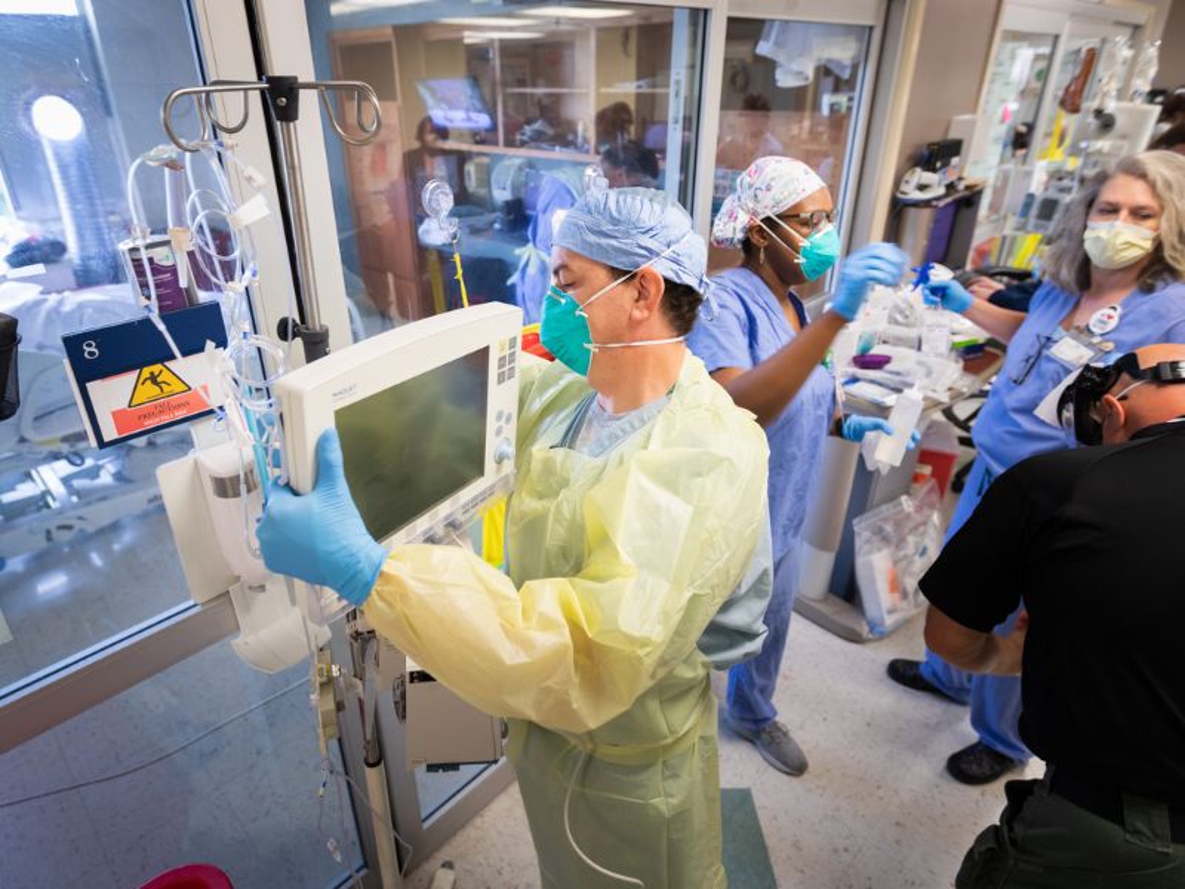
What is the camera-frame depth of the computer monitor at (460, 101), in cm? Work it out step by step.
Edges: (418, 83), (492, 127)
Actual size across the line of sight ≈ 19.5 cm
Apparent size = √((492 − 418)² + (127 − 83)²) = 86 px
Focal length ≈ 720 px
Distance = focal length × actual size ÷ apparent size = 720 × 19.5 ÷ 86 = 163.3 cm
